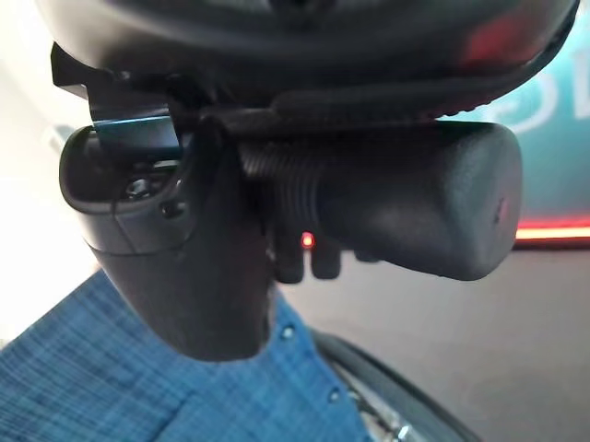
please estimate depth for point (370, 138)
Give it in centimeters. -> Approximately 6.2 cm.
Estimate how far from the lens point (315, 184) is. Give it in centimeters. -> Approximately 6.6 cm.
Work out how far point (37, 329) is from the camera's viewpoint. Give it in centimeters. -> Approximately 9.3 cm.
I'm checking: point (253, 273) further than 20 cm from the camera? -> No.
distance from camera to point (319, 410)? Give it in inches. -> Approximately 8.7 in.
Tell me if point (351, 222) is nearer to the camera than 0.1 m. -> Yes.
